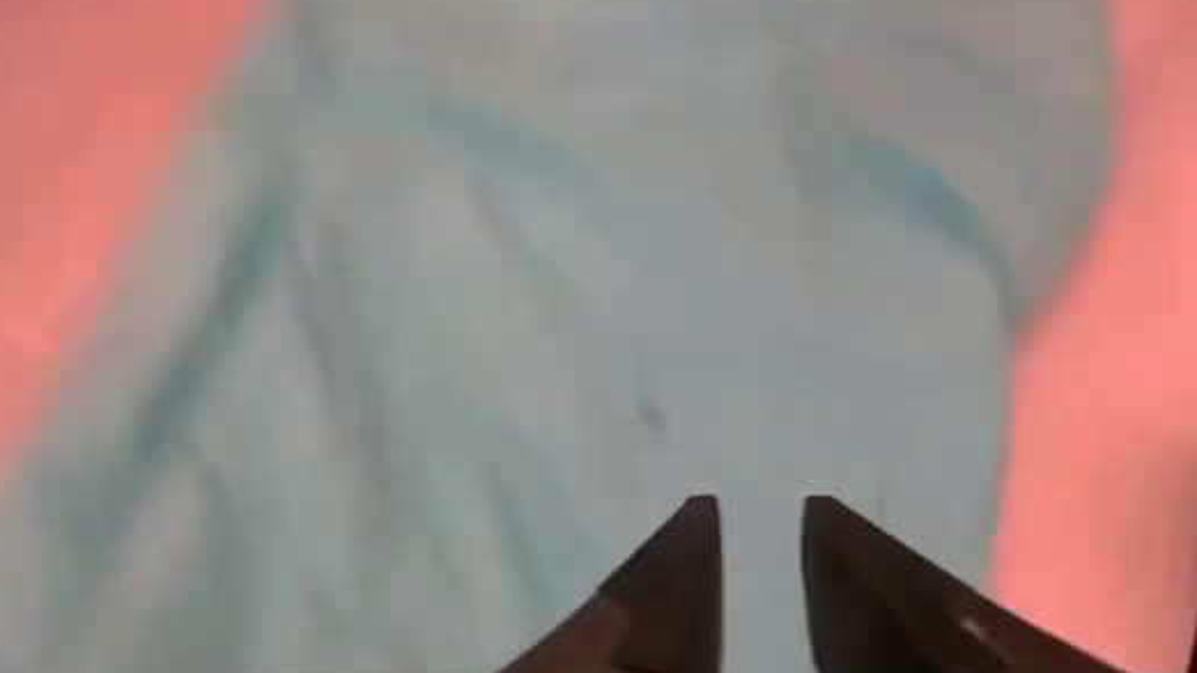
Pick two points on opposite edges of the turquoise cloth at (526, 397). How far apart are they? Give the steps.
Physical size ≈ 31.8 cm
Endpoints: (60, 397), (1005, 397)
Apparent size = 1005 - 60 = 945 px
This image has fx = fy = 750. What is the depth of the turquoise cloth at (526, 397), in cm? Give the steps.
Distance = focal length * physical size / apparent size = 750 * 31.8 / 945 = 25.2 cm
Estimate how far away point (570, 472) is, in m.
0.234
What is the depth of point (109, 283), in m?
0.264
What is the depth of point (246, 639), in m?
0.213
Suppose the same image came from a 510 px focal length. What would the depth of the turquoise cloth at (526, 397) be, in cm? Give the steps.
Distance = focal length * physical size / apparent size = 510 * 31.8 / 945 = 17.2 cm
